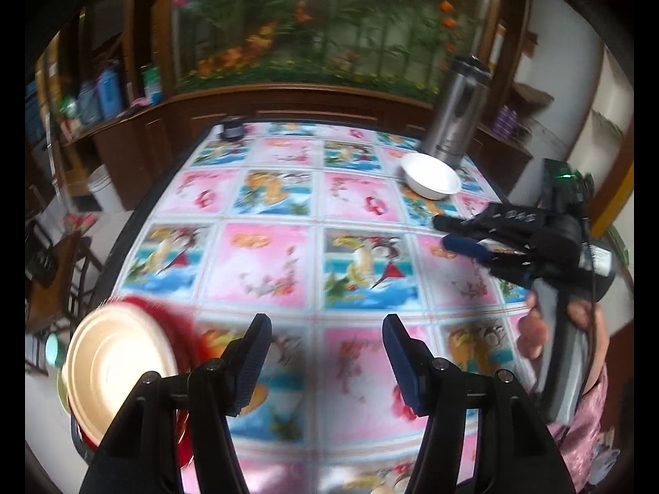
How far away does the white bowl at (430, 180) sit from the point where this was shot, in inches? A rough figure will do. 17 in
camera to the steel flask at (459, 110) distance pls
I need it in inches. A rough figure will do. 15 in
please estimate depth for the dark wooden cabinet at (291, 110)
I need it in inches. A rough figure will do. 42 in
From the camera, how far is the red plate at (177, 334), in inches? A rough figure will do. 8 in
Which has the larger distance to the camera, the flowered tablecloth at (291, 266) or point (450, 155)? point (450, 155)
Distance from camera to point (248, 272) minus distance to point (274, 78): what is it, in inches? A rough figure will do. -26 in
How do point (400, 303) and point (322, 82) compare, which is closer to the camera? point (400, 303)
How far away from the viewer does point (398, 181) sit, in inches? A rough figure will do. 17 in
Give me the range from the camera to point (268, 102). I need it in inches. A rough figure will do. 40 in
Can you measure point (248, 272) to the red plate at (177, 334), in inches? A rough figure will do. 5 in
